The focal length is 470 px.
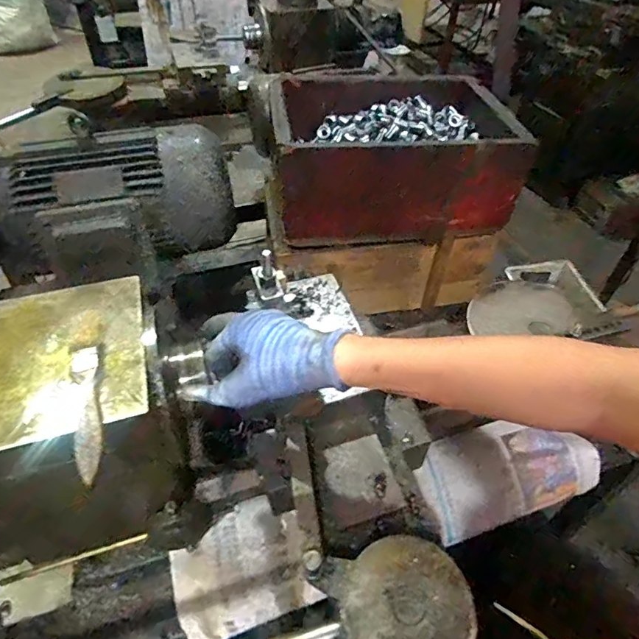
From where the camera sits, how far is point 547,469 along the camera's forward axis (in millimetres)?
617

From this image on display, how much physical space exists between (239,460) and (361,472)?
0.132m

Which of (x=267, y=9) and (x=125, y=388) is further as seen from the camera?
(x=267, y=9)

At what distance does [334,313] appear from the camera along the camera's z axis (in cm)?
55.5

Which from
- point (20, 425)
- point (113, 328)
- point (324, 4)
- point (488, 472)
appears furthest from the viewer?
point (324, 4)

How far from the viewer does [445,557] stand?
1.345 feet

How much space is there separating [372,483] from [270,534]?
6.64 inches

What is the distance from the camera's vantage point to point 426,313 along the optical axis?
814 mm

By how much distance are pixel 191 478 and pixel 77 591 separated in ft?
0.588

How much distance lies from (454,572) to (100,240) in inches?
21.00

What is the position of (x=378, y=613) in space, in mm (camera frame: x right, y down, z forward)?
(47, 229, 385)

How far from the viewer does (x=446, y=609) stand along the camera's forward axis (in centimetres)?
38.7

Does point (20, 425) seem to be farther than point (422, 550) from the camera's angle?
No

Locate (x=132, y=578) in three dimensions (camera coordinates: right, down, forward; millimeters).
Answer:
(-211, 290, 556)

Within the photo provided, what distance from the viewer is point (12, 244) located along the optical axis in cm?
65.6

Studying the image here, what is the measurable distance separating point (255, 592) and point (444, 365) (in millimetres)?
374

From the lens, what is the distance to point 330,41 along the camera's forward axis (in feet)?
3.812

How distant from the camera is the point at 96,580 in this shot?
0.552 m

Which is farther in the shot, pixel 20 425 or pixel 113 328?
pixel 113 328

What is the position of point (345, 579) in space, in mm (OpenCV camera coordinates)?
(22, 210, 399)

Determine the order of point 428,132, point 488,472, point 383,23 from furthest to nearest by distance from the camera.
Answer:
point 383,23 > point 428,132 > point 488,472

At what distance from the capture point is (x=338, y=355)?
36.9cm

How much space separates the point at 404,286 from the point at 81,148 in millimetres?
516
